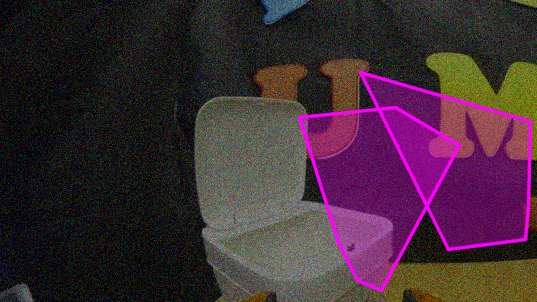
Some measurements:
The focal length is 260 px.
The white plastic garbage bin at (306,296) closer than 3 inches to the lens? no
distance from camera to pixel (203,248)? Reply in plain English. About 30.4 inches from the camera.
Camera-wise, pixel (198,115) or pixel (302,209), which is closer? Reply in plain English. Pixel (198,115).
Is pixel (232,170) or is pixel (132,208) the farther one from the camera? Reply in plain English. Pixel (132,208) is further.
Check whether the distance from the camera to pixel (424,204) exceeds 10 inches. yes
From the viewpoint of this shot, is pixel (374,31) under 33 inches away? yes
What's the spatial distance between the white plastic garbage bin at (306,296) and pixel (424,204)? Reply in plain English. It comes to 18.7 inches.
